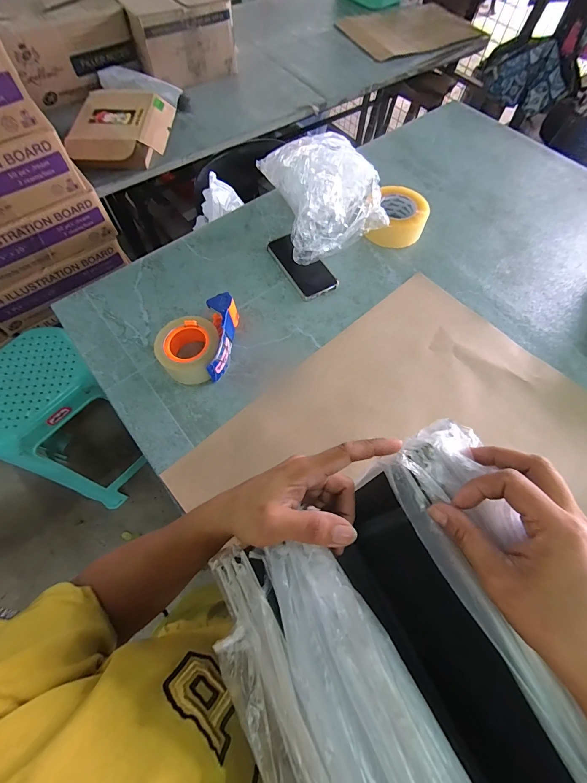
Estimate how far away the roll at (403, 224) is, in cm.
68.5
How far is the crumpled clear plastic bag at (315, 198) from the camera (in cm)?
67.5
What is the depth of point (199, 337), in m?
0.523
